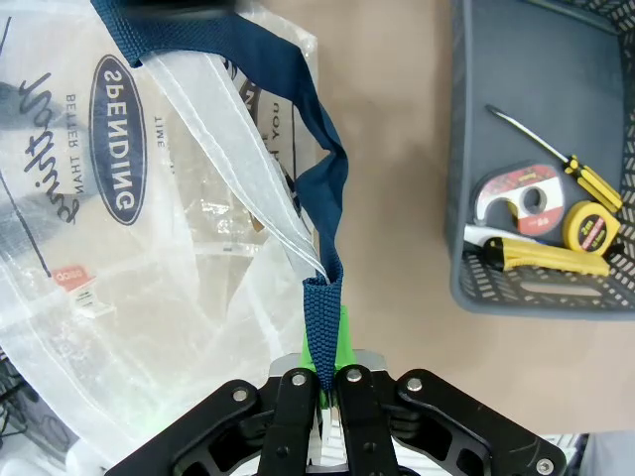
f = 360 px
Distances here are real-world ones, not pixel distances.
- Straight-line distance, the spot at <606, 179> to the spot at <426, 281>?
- 24.7 cm
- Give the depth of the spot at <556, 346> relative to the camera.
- Estimated at 35.2 cm.
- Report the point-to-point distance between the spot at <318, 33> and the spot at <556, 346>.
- About 44.7 cm apart.
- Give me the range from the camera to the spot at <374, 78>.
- 32.5 cm or so.
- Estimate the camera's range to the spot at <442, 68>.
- Around 31.2 cm.
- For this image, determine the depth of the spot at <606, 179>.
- Roughly 30.2 cm from the viewpoint.
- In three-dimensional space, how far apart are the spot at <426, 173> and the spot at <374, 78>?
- roughly 10.8 cm
